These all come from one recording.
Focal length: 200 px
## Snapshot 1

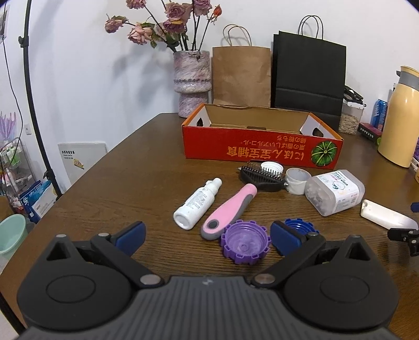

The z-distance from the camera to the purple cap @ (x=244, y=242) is 7.9in.
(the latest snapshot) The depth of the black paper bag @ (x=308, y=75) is 20.3in.
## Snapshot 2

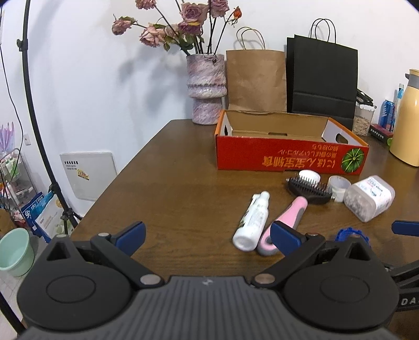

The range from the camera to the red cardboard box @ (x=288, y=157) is 13.4in.
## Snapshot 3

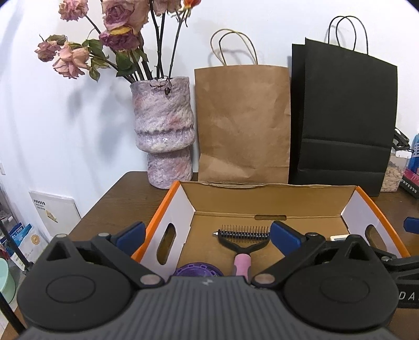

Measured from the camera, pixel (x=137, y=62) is 12.2in away.
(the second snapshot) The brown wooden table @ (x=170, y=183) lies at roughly 13.5in from the camera.
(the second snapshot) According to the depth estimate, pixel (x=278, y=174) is 13.9in from the camera.
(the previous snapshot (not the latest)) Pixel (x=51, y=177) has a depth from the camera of 22.1in.
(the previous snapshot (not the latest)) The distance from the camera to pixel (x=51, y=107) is 30.7in.
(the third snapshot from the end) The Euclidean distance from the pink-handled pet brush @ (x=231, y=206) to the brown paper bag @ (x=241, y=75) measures 20.8in.
